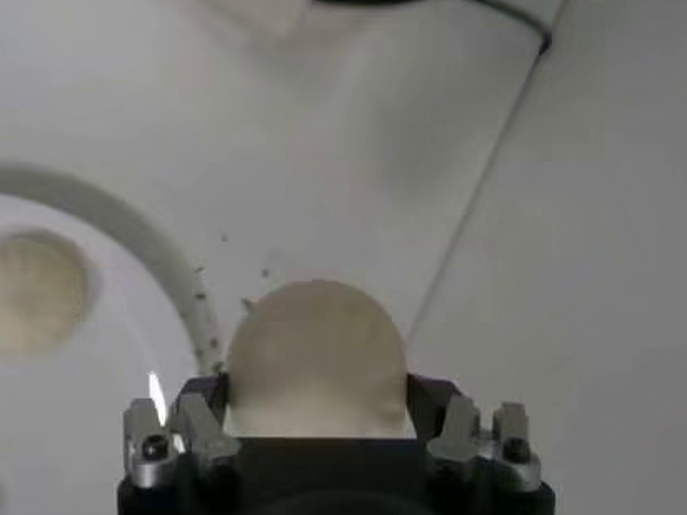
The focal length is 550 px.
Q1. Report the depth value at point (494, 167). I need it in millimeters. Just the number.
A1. 527

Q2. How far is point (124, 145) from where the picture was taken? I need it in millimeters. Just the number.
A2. 392

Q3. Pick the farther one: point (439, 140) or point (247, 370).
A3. point (439, 140)

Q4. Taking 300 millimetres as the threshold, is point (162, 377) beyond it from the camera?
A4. Yep

